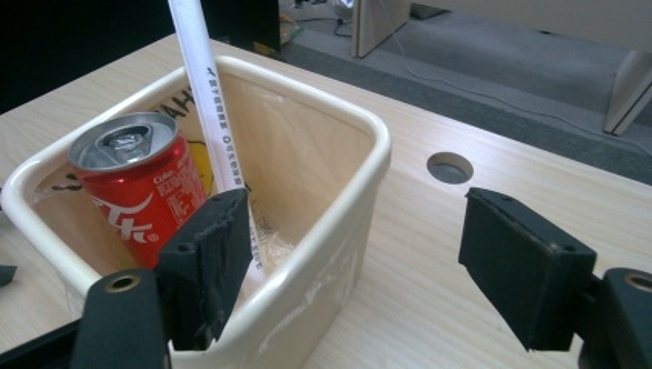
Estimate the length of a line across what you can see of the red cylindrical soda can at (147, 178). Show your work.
Real size ~ 5.3 cm
Opposite edges: (103, 210), (188, 150)
Apparent size = sqrt((188 - 103)**2 + (210 - 150)**2) = 104 px
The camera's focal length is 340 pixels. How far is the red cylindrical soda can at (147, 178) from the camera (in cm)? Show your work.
Depth = focal length * real size / apparent size = 340 * 5.3 / 104 = 17.3 cm
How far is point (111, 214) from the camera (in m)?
0.18
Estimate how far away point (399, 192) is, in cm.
34.5
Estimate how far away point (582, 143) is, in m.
1.32
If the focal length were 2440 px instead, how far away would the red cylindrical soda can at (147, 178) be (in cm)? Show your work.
Depth = focal length * real size / apparent size = 2440 * 5.3 / 104 = 124.3 cm
